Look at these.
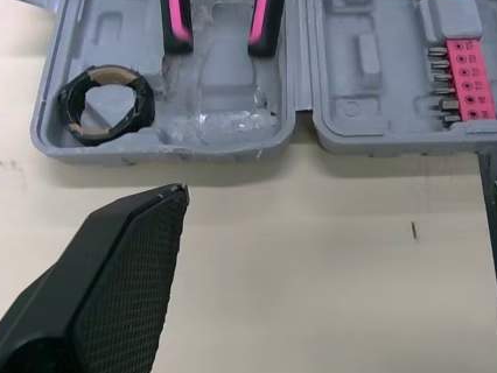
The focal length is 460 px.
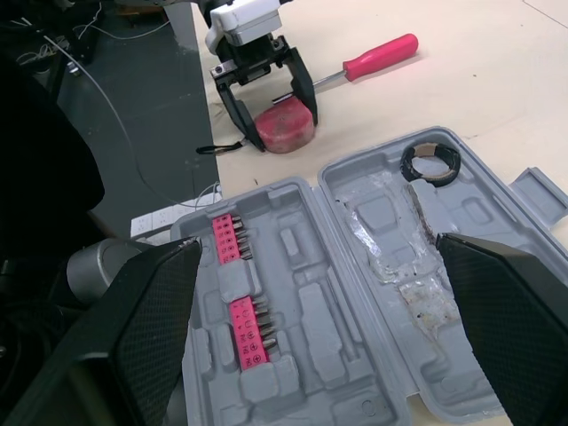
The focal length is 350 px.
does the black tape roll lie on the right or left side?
Right
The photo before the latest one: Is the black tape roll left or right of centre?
Left
